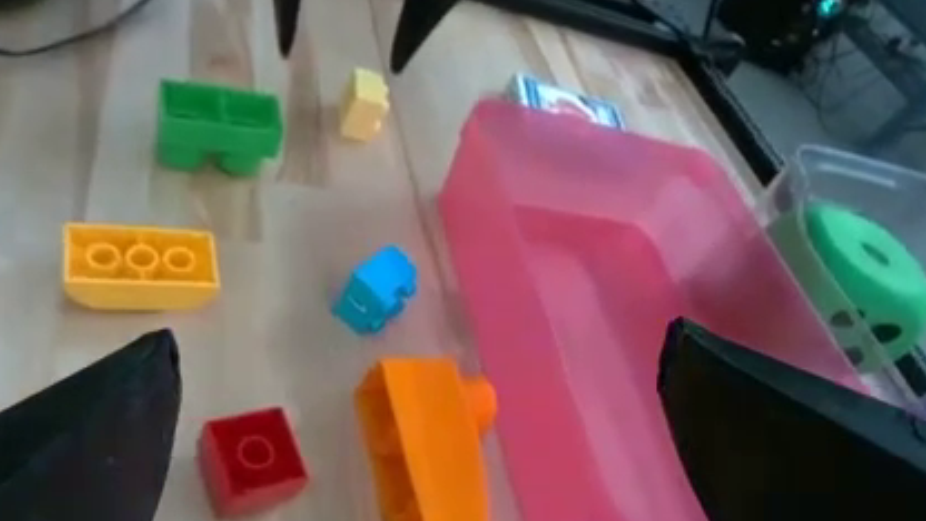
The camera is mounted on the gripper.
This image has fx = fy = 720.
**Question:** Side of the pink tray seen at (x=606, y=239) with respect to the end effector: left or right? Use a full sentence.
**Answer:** With respect to the fingers, the pink tray seen at (x=606, y=239) is located on the right.

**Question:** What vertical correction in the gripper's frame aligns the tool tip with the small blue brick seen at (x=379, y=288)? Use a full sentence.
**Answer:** The up/down offset of the small blue brick seen at (x=379, y=288) from the tool axis, in gripper coordinates, is 8.3 cm down.

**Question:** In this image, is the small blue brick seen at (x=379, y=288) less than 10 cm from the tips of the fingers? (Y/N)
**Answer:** N

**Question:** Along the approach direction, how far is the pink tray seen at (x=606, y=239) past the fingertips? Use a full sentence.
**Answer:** Along the tool axis, the pink tray seen at (x=606, y=239) sits beyond the tool tip by 35.6 cm.

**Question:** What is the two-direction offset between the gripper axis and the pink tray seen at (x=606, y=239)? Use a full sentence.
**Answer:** To center the pink tray seen at (x=606, y=239) on the tool axis, the gripper moves 14.8 cm right and 11.2 cm down.

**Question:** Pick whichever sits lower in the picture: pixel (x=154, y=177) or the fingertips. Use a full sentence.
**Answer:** The fingertips are lower in the picture.

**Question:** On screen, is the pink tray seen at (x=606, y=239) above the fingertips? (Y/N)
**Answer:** Y.

